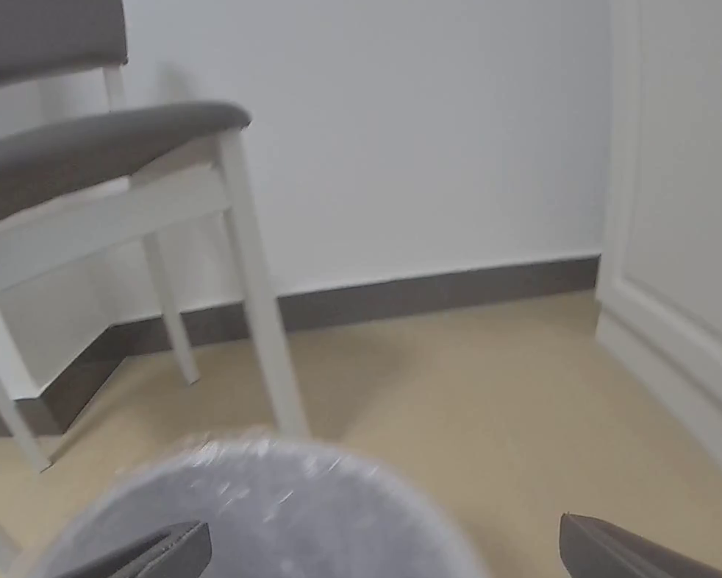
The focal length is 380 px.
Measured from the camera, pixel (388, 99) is 695 mm away.
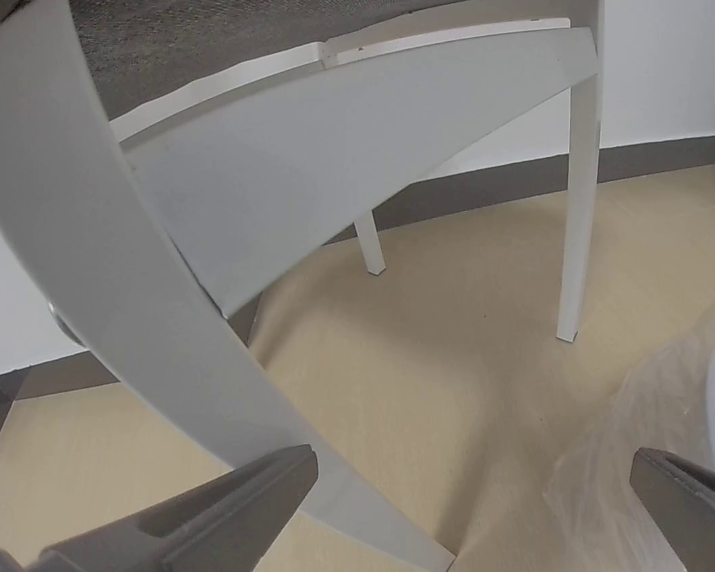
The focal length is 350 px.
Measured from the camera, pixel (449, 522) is 311 mm away.
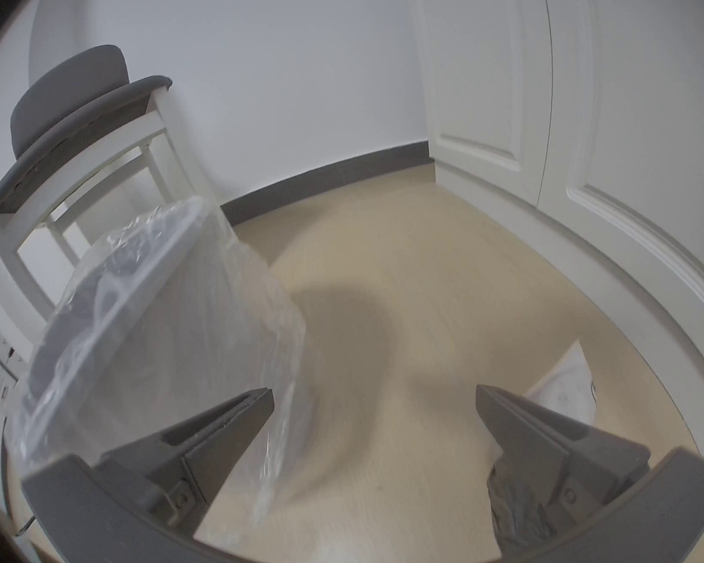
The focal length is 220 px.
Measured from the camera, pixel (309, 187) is 767 mm away.
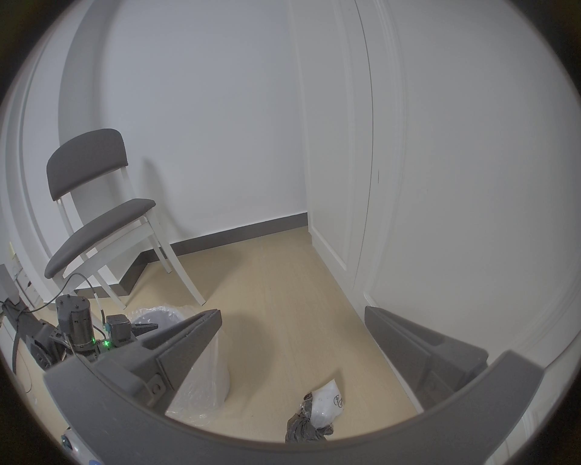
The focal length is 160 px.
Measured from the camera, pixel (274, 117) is 651 mm away.
